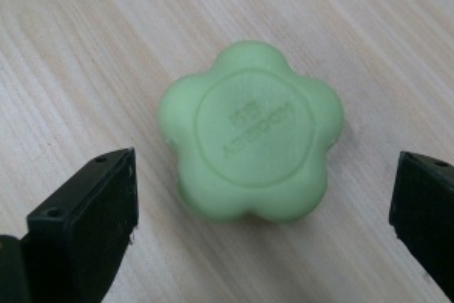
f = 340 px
How wide is the green soap located at column 250, row 116 from the gripper's point of view?
Answer: Around 6.0 cm across.
